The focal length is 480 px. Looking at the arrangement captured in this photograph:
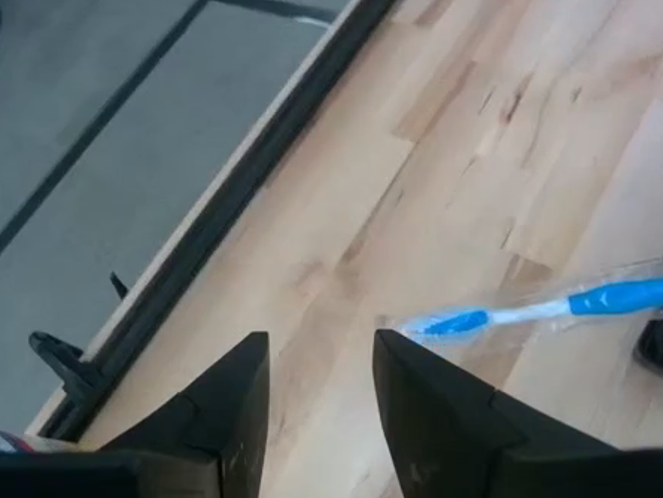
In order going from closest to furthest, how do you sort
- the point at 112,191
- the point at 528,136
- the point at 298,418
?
the point at 298,418 < the point at 528,136 < the point at 112,191

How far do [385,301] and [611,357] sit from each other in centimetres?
13.4

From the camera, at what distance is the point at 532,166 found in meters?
0.359

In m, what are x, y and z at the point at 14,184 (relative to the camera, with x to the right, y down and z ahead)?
(-1.279, -0.263, 1.819)

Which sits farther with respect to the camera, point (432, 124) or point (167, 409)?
point (432, 124)

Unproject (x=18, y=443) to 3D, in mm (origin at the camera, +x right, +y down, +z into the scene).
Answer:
(-152, 95, 217)

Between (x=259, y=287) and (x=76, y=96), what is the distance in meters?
2.044

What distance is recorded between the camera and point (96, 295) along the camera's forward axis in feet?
4.878

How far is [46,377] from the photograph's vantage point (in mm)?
1386

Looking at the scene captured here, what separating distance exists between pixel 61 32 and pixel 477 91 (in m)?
2.508

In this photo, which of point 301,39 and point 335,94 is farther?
point 301,39

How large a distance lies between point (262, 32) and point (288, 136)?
166.2 centimetres

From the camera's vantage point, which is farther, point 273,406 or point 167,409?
point 273,406

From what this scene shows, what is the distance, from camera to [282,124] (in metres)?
0.407

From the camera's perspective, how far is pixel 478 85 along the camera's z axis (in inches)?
15.81

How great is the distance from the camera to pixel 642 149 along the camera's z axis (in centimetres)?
34.7

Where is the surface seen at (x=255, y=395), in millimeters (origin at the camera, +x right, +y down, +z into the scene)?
(-12, 24, 77)

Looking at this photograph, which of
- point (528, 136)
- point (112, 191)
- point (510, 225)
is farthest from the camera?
point (112, 191)

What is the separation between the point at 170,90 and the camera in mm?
1853

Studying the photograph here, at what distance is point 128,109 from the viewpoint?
1.855 m

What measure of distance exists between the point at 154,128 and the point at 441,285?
168.9cm

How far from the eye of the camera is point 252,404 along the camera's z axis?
0.248 feet

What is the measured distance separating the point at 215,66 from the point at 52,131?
2.446ft
